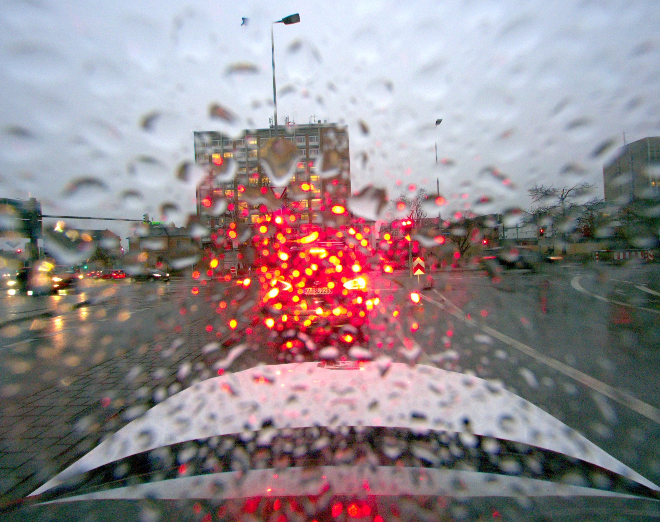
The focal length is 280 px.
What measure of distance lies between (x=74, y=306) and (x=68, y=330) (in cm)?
609

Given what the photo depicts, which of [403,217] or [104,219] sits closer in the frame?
[403,217]

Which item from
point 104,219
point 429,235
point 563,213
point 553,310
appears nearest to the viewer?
point 553,310

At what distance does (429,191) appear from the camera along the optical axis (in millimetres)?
14911

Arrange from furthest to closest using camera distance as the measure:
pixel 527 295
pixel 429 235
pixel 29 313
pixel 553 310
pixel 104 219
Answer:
pixel 104 219, pixel 429 235, pixel 29 313, pixel 527 295, pixel 553 310

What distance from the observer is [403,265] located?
1255cm

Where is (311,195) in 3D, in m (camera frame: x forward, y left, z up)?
(12.92, 0.83, 2.95)

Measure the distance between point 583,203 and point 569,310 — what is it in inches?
1974

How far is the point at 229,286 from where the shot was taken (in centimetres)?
2898

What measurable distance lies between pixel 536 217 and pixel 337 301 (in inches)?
1020

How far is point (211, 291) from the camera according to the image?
93.3ft

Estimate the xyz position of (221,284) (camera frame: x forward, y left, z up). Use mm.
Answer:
(28863, 10867, -2295)

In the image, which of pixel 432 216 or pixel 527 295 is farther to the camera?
pixel 432 216

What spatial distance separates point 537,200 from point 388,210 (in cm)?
4321

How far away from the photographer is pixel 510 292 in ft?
33.4

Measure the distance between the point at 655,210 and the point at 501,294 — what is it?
6140 centimetres

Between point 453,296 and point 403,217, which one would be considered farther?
point 403,217

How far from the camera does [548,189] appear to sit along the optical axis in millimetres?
42926

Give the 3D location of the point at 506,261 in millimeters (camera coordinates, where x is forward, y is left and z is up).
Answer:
(17298, -10993, -21)

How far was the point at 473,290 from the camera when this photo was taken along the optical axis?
1149 cm

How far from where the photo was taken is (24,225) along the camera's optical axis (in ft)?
60.0

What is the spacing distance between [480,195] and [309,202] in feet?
23.6

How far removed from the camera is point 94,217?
2186cm
